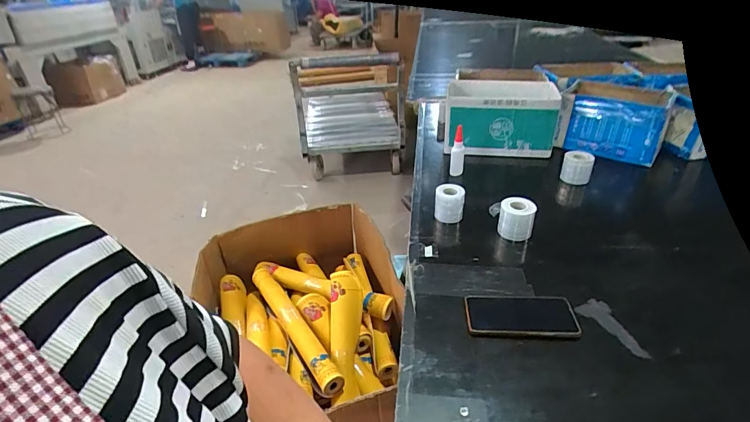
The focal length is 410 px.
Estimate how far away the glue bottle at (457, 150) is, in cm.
99.4
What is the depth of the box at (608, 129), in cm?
111.0
